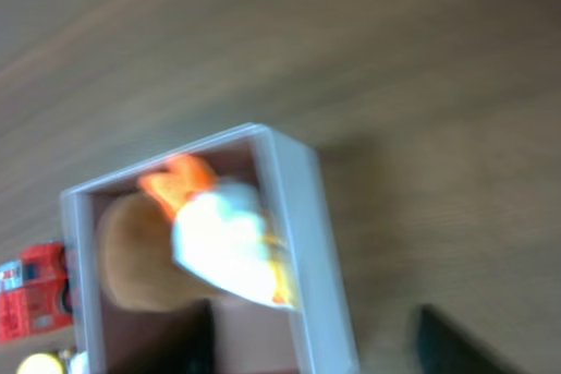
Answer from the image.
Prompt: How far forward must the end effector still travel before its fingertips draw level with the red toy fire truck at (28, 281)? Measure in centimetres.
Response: 20.5 cm

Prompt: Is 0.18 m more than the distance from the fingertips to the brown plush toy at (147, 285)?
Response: no

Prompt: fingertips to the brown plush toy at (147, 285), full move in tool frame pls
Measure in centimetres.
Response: left: 13.9 cm / down: 11.5 cm / forward: 14.7 cm

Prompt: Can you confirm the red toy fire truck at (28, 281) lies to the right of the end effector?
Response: no

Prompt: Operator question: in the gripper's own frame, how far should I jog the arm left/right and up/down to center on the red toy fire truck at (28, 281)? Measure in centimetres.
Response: left: 29.6 cm / down: 16.2 cm

